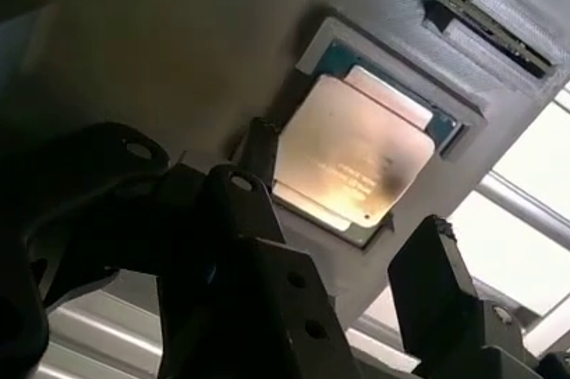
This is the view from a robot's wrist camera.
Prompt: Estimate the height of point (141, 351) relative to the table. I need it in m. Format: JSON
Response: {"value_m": 0.000}

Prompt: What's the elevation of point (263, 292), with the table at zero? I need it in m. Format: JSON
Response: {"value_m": 0.105}

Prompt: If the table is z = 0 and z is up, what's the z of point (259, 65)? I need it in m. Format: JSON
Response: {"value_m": 0.000}

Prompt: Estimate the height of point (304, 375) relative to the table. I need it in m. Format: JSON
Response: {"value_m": 0.120}

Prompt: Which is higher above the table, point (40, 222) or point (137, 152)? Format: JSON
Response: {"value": "point (40, 222)"}

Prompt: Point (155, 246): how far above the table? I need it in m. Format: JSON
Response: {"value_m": 0.084}

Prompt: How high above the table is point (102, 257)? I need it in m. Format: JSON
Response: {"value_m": 0.089}

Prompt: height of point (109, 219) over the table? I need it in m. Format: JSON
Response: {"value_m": 0.085}

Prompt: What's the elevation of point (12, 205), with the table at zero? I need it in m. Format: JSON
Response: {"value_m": 0.100}

